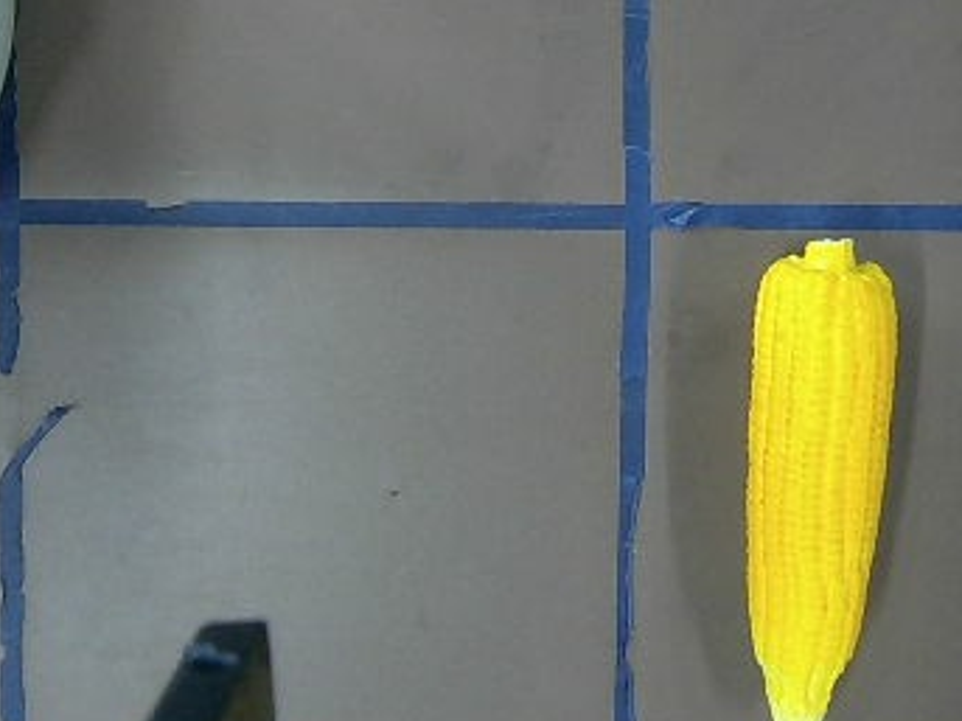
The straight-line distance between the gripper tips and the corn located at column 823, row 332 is 0.31 metres.
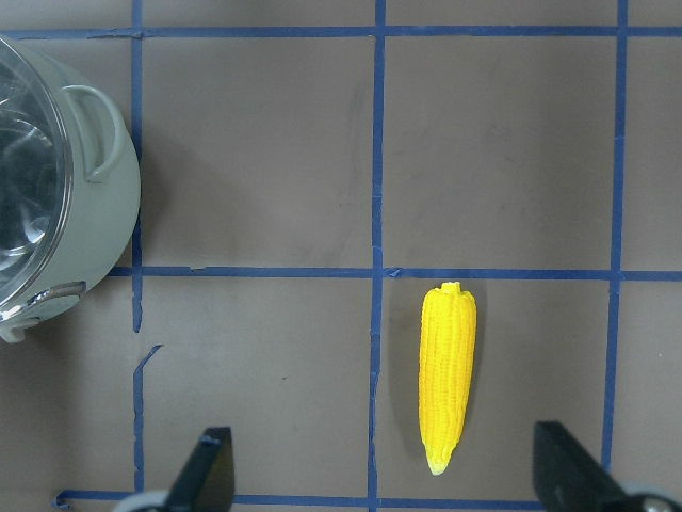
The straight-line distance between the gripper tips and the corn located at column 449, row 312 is 0.31 metres.
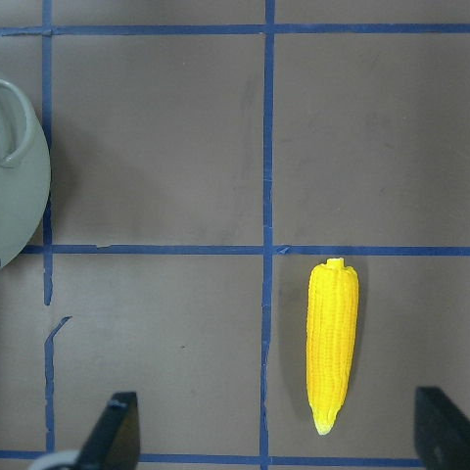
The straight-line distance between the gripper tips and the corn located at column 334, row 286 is 0.31 metres.
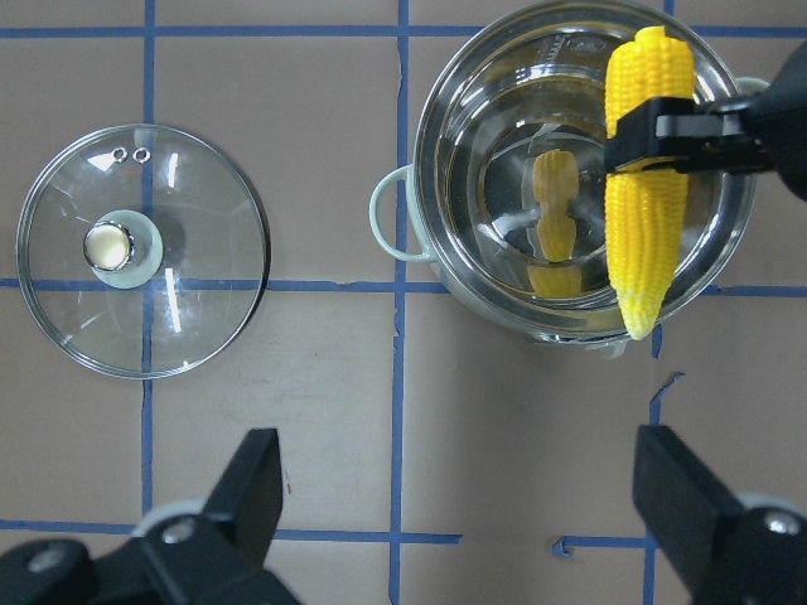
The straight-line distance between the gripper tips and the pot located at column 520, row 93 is 0.38 metres.
